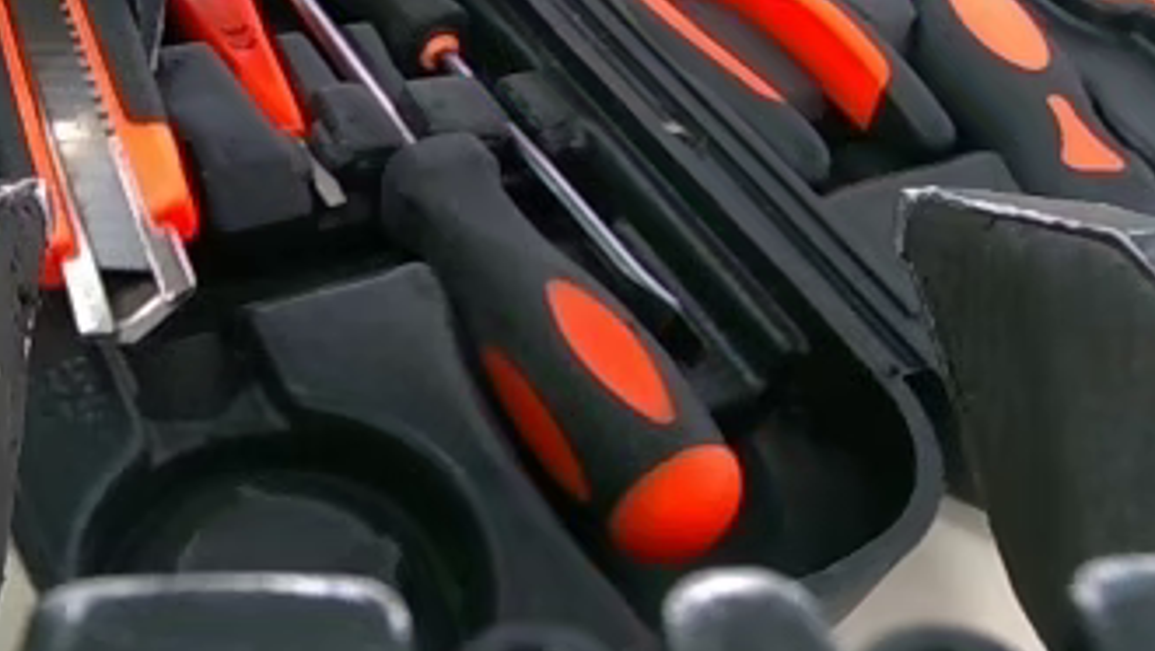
> The screwdriver handle at [600, 404] less wide than 0.049 m?
Yes
